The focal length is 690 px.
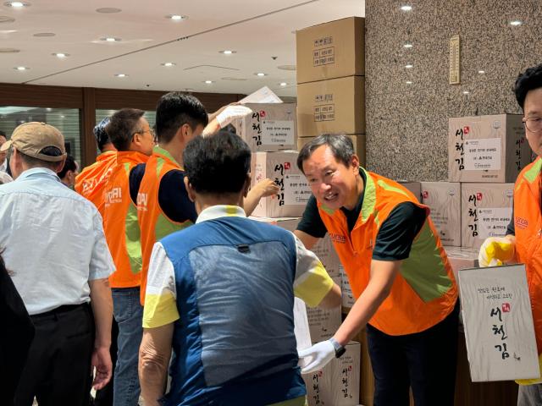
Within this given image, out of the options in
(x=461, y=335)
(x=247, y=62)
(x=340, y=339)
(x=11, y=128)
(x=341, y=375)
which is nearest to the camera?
(x=340, y=339)

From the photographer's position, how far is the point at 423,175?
12.0 ft

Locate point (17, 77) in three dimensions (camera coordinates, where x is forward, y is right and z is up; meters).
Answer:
(12.48, -4.57, 2.26)

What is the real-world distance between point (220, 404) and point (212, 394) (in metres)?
0.03

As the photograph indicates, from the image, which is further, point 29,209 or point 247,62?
point 247,62

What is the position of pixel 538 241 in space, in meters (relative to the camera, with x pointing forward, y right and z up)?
(2.05, 0.79, -0.11)

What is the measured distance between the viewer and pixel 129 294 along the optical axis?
123 inches

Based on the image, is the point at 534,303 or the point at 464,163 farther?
the point at 464,163

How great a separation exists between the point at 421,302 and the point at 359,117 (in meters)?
1.64

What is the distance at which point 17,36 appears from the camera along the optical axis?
8.30 meters

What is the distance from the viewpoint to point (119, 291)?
10.3ft

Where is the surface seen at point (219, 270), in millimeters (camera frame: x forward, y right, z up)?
(1518, -112, -147)

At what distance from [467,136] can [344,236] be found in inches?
41.1

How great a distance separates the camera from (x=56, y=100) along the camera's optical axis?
14.0m

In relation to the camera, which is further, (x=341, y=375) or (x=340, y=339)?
(x=341, y=375)

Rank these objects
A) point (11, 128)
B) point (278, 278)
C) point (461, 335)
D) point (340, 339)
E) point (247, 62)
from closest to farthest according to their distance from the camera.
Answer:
point (278, 278) < point (340, 339) < point (461, 335) < point (247, 62) < point (11, 128)

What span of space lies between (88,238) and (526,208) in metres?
1.44

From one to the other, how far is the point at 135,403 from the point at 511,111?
7.14 feet

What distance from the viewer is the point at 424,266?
7.84 ft

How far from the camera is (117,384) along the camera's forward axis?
10.0ft

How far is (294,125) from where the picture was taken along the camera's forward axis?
3762mm

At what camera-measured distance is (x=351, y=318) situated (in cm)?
212

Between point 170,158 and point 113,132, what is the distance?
0.75 metres
